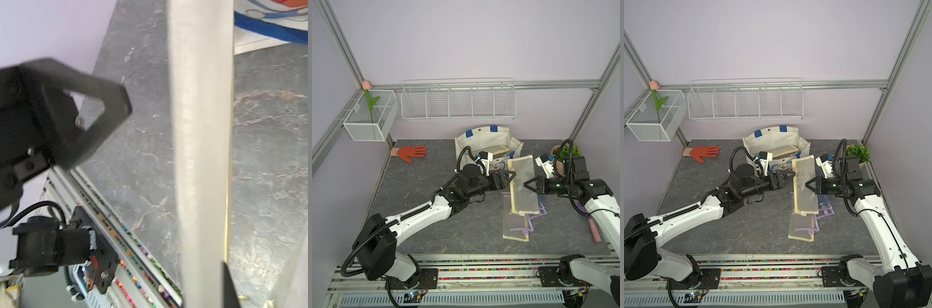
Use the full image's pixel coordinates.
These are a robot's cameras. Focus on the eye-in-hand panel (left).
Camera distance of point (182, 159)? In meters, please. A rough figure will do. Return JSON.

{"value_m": 0.07}

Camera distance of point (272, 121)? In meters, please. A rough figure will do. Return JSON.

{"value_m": 0.34}

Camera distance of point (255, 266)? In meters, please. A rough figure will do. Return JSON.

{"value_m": 0.34}

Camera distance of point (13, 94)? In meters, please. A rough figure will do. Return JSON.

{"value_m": 0.18}

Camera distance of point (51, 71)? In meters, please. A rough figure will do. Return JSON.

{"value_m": 0.17}

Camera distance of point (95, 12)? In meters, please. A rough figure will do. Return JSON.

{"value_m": 0.73}

